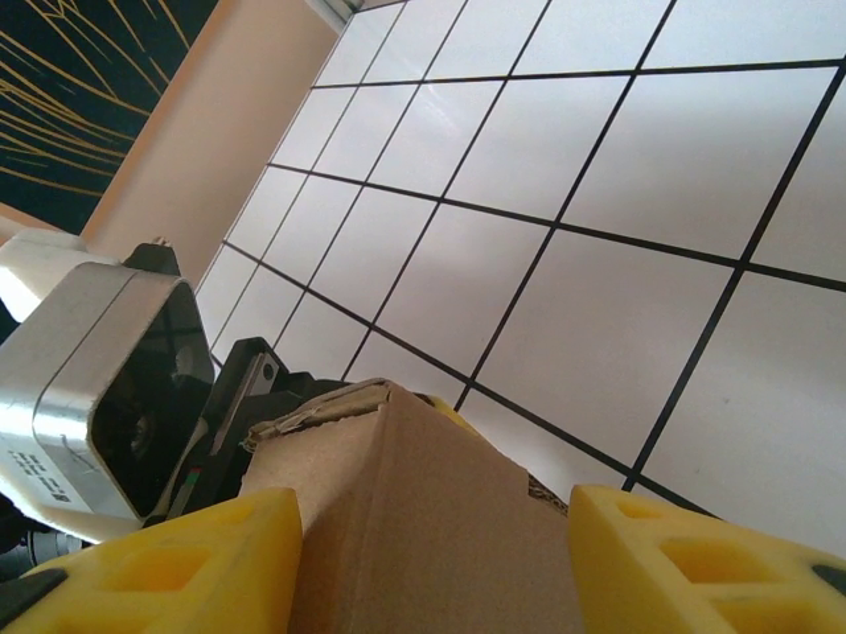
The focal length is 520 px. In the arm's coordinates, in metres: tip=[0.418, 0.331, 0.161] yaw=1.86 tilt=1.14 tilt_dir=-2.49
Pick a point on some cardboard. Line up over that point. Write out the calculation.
Cardboard: pixel (427, 535)
Where the gripper would land: (468, 524)
Offset right in the image ≈ -0.005 m
Offset up in the image ≈ -0.003 m
Image right, in the arm's axes = (cos(yaw), sin(yaw)) = (cos(1.86), sin(1.86)) = (-0.285, 0.958)
Image up, in the arm's axes = (-sin(yaw), cos(yaw)) = (-0.958, -0.285)
Move = offset right × image right + offset up × image up = -0.005 × (-0.285, 0.958) + (-0.003) × (-0.958, -0.285) = (0.004, -0.004) m
Goal = tip + move = (0.418, 0.331) + (0.004, -0.004) = (0.422, 0.327) m
Distance to move = √(0.004² + (-0.004)²) = 0.006 m
Already lined up (within 0.02 m)? 0.006 < 0.02, so yes
